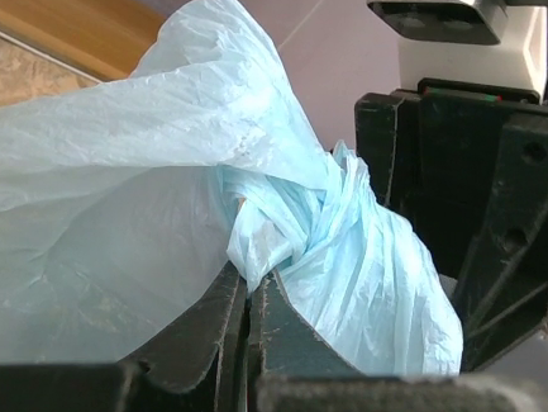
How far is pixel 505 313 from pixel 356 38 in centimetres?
54.0

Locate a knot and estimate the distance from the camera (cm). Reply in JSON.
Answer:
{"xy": [298, 217], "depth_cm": 14.6}

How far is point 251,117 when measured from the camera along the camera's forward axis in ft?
0.455

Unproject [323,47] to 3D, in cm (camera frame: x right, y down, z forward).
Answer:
(6.9, -22.0, 67.9)

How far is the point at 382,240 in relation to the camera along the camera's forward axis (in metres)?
0.162

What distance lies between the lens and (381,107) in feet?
0.667

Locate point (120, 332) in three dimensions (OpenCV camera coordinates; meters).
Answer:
(-0.046, 0.038, 0.151)

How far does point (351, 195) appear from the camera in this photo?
161mm

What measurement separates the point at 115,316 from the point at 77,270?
0.018 meters

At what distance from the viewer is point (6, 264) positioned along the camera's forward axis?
152mm

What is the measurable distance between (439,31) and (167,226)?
12.2cm

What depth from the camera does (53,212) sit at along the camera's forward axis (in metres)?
0.145

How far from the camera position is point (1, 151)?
137 mm

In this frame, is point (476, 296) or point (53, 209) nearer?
point (53, 209)

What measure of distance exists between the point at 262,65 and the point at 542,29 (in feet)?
0.354

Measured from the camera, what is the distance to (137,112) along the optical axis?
0.446ft

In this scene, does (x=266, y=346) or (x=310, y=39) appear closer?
(x=266, y=346)

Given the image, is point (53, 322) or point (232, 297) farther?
point (53, 322)
